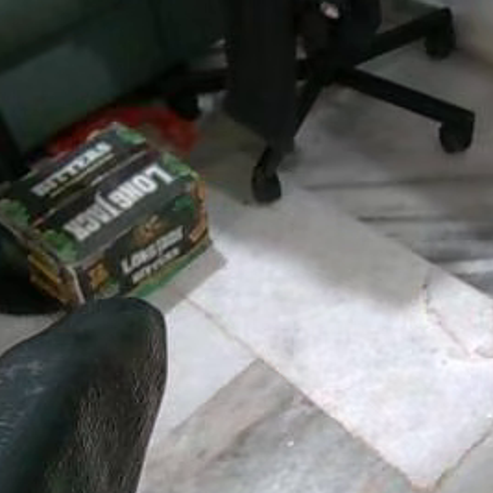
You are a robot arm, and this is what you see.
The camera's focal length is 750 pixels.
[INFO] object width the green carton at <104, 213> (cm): 25
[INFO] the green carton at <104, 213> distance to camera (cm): 98
